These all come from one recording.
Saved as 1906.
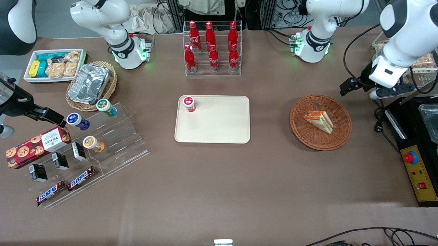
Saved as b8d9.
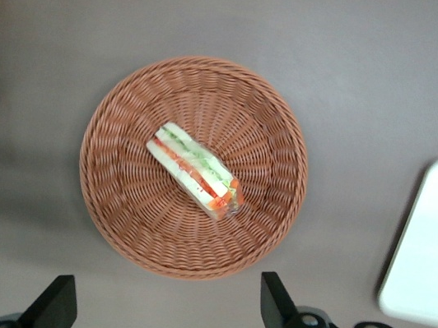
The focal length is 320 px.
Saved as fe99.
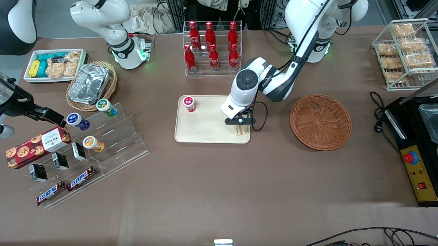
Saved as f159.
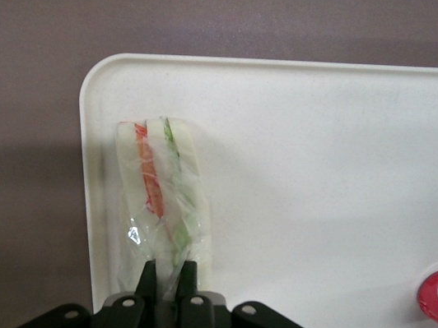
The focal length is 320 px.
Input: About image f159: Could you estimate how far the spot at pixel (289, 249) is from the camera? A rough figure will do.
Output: 11 in
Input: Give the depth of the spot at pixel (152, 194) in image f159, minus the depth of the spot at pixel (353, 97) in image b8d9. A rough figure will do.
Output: -11 in
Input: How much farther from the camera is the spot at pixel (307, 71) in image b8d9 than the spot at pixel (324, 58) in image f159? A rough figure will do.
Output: 9 in
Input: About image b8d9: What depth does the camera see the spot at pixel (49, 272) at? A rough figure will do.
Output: 19 in
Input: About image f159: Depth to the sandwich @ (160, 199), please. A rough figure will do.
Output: 7 in
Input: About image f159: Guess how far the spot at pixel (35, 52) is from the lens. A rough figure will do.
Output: 9 in
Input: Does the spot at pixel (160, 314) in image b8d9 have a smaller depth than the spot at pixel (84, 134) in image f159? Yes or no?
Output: No
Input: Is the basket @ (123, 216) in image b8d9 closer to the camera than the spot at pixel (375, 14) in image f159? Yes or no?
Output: No
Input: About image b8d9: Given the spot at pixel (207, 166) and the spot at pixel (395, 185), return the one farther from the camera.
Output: The spot at pixel (395, 185)
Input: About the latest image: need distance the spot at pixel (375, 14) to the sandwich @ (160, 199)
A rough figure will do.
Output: 8 in
